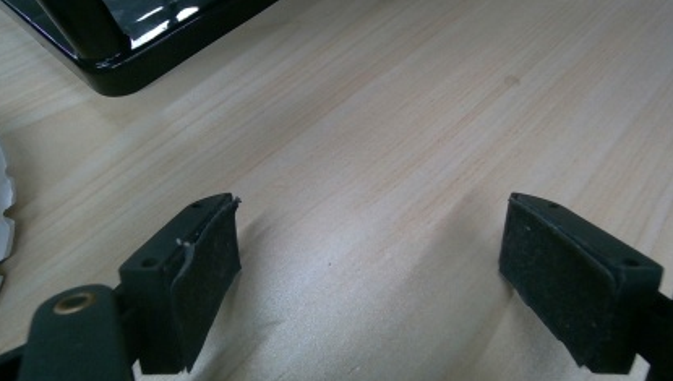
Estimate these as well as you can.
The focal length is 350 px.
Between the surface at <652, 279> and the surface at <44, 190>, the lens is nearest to the surface at <652, 279>.
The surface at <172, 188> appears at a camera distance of 11.5 cm.
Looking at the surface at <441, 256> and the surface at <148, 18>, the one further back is the surface at <148, 18>.
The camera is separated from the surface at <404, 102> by 13.4 cm.
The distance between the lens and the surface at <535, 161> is 12.1 cm.
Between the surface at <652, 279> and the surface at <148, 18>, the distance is 16.8 cm.
